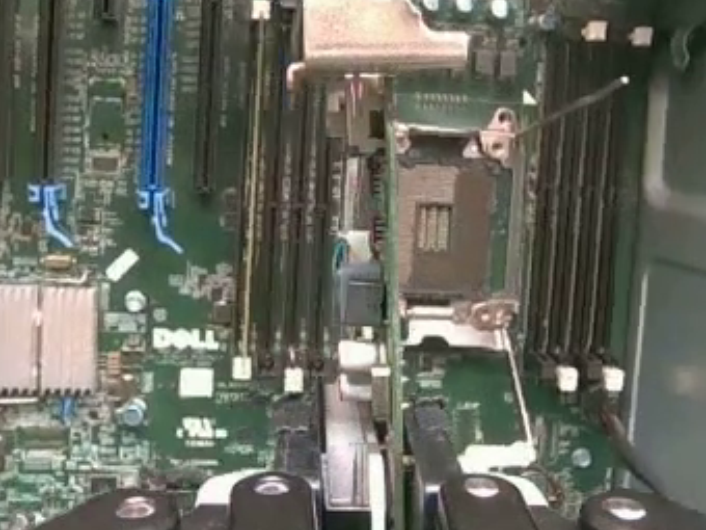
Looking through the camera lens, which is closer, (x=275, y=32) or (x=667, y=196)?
(x=275, y=32)

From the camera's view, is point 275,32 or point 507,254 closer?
point 275,32

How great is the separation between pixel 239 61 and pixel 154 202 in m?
0.065

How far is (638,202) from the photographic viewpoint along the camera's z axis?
0.355m

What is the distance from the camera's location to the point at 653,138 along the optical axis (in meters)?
0.351

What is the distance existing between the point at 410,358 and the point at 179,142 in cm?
13.1

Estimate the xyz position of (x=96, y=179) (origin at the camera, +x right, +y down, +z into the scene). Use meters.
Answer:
(-0.101, -0.034, 0.316)

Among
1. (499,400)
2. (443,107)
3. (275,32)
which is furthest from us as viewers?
(499,400)

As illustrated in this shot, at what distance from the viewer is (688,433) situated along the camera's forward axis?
337mm

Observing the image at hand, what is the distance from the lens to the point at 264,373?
0.334 meters

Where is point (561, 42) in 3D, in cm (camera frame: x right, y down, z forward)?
(8.7, -9.3, 33.8)

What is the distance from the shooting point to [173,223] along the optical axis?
322 mm

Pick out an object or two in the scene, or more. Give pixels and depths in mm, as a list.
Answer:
- CPU socket [451, 221]: 341 mm
- motherboard [100, 206]: 318 mm

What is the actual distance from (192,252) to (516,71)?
0.152 meters

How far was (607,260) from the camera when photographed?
0.355 meters

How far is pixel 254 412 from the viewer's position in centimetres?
34.2

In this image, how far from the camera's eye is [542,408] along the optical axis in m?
0.363

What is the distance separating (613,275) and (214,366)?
173 mm
